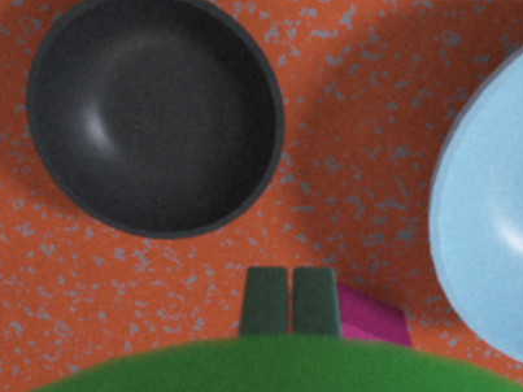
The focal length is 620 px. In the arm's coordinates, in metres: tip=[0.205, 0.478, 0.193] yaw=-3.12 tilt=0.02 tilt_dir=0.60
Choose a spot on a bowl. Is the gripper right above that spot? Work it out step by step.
Bowl: at (155, 112)
Going straight down, the gripper lands at: (297, 142)
Gap right in the picture ≈ -0.053 m
Gap up in the picture ≈ 0.012 m
Picture right, in the arm's axes = (cos(yaw), sin(yaw)) = (cos(-3.12), sin(-3.12)) = (-1.000, -0.022)
Picture up, in the arm's axes = (-sin(yaw), cos(yaw)) = (0.022, -1.000)
Move = gap right × picture right + gap up × picture up = -0.053 × (-1.000, -0.022) + 0.012 × (0.022, -1.000) = (0.053, -0.011) m
New position = tip + move = (0.205, 0.478) + (0.053, -0.011) = (0.258, 0.467) m
Length of the move = √(0.053² + (-0.011)²) = 0.054 m
Lined up (within 0.02 m)? 0.054 ≥ 0.02, so no
